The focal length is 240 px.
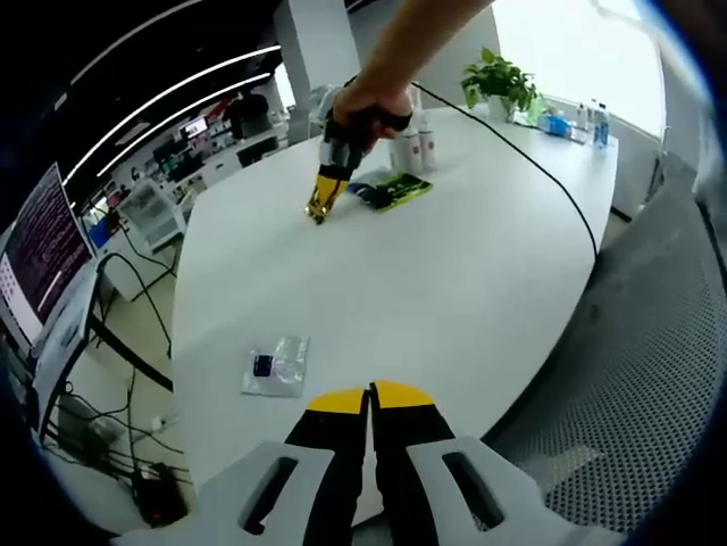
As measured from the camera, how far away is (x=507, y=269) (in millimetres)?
229

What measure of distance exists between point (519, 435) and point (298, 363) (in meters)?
0.193

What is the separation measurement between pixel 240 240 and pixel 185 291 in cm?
13.8

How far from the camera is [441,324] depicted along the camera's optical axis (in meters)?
0.202

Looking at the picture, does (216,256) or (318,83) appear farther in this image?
(318,83)

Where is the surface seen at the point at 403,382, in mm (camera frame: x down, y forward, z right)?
(85, 171, 28)

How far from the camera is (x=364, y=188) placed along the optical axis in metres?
0.418

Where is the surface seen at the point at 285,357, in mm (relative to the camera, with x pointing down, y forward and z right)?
(79, 206, -77)

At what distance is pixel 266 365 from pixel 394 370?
120 mm

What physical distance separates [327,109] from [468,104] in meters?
1.080

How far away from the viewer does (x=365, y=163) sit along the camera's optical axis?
53.7 cm

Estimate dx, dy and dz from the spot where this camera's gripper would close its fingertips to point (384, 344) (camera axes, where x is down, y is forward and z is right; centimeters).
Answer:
(1.0, 7.6, 1.7)

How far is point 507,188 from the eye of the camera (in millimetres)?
351

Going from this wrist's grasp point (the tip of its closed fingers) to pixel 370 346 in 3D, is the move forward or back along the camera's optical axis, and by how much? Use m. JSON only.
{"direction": "forward", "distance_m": 0.077}

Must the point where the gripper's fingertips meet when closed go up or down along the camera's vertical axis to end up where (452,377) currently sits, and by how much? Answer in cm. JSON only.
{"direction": "down", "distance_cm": 3.0}

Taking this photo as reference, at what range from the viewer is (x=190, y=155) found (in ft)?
5.804

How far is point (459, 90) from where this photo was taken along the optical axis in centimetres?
205.1

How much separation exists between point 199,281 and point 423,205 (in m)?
0.383

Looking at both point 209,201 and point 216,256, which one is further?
point 209,201

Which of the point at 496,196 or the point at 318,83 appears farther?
the point at 318,83

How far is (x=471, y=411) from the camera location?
142mm

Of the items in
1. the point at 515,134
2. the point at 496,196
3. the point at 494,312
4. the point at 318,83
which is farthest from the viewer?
the point at 318,83

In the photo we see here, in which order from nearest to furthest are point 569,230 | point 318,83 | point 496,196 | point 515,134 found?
point 569,230 < point 496,196 < point 515,134 < point 318,83

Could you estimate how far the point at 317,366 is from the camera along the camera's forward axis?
0.642ft

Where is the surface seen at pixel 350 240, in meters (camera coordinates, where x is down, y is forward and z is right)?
(-0.043, 0.318, -0.023)

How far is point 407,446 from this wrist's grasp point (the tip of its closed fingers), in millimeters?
68

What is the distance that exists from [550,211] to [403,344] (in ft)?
1.019
